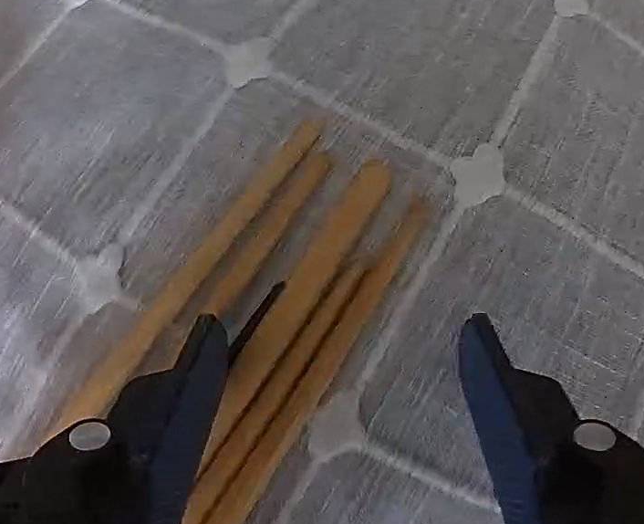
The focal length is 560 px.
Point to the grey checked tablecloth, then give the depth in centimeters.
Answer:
(440, 34), 15.0 cm
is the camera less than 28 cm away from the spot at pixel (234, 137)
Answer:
Yep.
